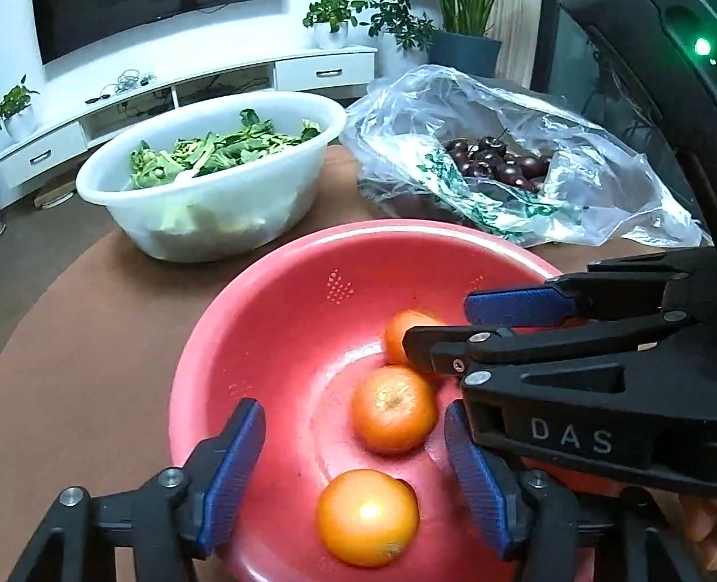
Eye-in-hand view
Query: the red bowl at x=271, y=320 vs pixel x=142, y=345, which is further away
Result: pixel x=142, y=345
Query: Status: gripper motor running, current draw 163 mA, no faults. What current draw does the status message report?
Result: The reported current draw is 163 mA.
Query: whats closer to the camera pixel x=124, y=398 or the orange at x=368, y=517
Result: orange at x=368, y=517
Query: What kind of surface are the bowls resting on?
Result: They are resting on a brown table with a rounded edge.
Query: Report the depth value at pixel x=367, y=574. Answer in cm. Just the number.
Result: 9.8
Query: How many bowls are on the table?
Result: There are two bowls on the table.
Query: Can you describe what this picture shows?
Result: Black gripper fingers with blue pads reach over a red bowl holding orange fruits, with a pale bowl of leafy greens and a plastic bag of dark round fruit behind it.
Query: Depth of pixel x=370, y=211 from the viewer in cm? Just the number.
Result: 31.0
